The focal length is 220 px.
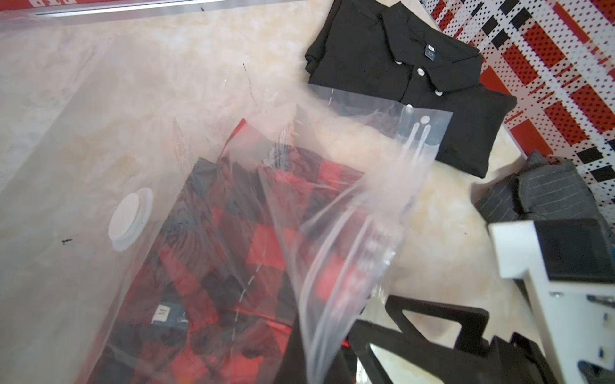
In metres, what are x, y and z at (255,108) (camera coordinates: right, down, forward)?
(-0.068, -0.097, 0.271)

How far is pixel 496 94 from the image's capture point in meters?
0.329

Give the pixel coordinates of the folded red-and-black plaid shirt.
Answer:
[266,240]

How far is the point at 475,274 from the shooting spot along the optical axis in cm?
25.8

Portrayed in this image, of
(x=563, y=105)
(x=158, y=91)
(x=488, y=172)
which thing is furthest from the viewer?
(x=563, y=105)

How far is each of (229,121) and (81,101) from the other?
6.11 inches

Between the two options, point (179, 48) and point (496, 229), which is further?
point (179, 48)

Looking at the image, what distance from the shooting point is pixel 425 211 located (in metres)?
0.271

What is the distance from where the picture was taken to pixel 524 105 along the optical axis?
37.7 centimetres

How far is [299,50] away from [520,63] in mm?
376

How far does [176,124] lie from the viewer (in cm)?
24.6

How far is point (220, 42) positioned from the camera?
0.292m

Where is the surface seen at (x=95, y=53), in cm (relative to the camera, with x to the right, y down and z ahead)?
(-25.4, -15.1, 25.4)

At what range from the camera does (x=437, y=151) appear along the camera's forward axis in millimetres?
284

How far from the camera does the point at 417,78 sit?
0.308m

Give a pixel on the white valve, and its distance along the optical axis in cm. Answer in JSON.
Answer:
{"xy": [130, 217], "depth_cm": 20.9}

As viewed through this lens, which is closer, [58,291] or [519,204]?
[58,291]

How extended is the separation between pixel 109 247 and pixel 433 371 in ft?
0.877

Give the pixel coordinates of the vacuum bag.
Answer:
(350,206)

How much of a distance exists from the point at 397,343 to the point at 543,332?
0.073m
